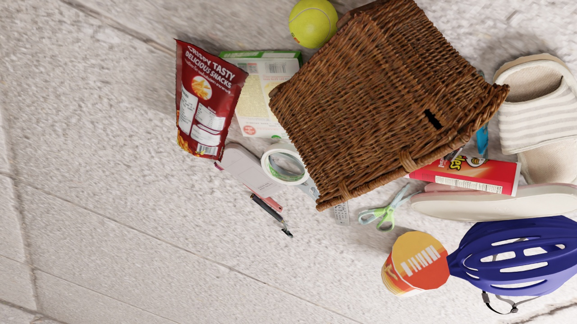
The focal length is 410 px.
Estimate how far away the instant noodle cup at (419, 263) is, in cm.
89.9
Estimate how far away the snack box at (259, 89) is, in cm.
68.3
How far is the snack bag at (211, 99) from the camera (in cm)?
69.4
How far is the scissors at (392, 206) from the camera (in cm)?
83.9
